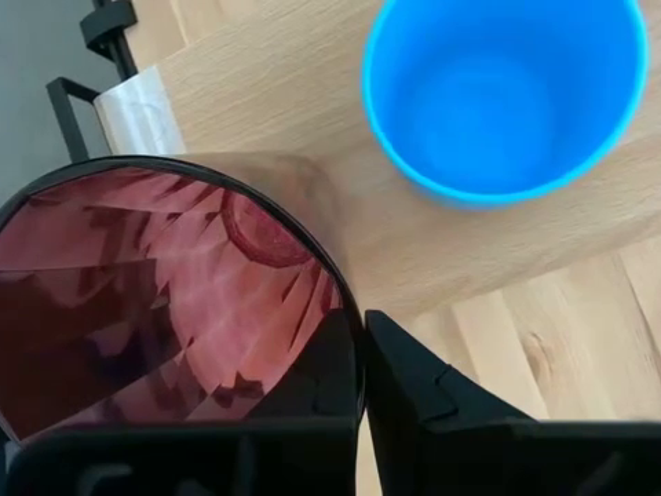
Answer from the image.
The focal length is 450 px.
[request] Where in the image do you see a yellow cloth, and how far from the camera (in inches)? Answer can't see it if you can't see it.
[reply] can't see it
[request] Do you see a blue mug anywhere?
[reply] yes
